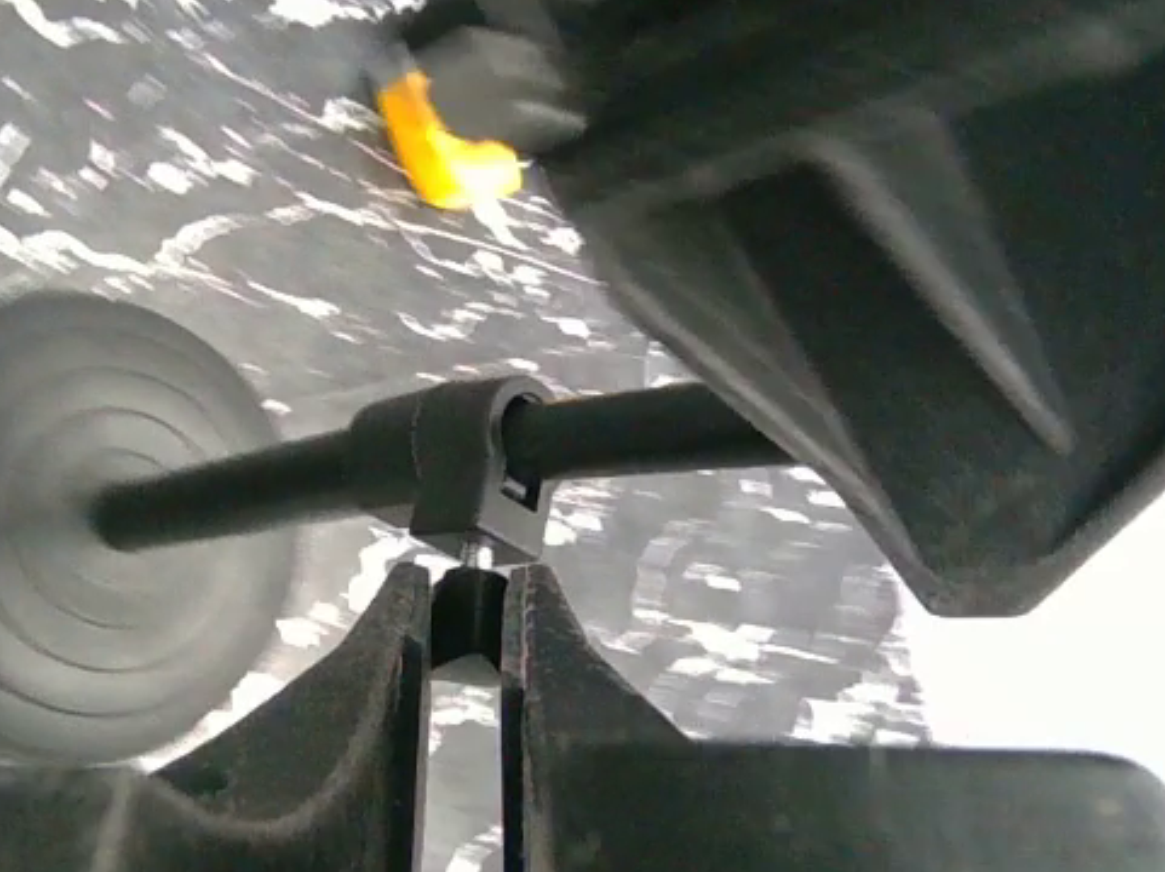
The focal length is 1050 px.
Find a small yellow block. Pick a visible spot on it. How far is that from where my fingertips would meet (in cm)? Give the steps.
Where the fingertips would meet: at (469, 586), depth ≈ 14.9 cm
Small yellow block: at (461, 170), depth ≈ 34.9 cm
Forward = object depth − fingertip depth = 34.9 − 14.9 = 20.0 cm
Right of the fingertips ≈ -1.3 cm
Down from the fingertips ≈ -11.4 cm
Straight-line distance = √(forward² + right² + down²) = √(20.0² + (-1.3)² + (-11.4)²) = 23.1 cm
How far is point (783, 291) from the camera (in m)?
0.099
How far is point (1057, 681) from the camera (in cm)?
59.6
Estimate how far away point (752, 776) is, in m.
0.034
